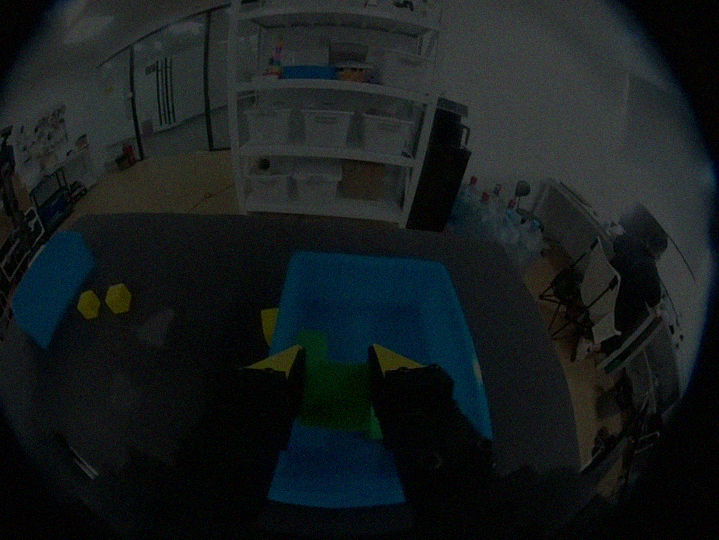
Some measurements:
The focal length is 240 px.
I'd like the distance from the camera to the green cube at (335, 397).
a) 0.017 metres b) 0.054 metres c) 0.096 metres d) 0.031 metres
c

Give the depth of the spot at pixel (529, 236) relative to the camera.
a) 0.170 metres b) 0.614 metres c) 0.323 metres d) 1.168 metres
d

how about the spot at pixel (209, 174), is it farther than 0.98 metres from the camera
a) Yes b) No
a

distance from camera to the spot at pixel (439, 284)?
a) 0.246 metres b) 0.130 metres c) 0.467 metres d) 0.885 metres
a

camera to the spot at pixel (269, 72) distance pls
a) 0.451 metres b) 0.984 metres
b

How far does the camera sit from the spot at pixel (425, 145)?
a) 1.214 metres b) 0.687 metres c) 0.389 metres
a

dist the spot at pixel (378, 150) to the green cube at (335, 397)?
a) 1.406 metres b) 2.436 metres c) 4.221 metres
a

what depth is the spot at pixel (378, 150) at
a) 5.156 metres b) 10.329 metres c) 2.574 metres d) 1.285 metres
d

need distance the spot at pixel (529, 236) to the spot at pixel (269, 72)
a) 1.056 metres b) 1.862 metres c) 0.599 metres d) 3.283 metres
b

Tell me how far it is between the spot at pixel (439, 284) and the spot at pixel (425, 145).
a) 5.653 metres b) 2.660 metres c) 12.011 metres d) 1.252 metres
d

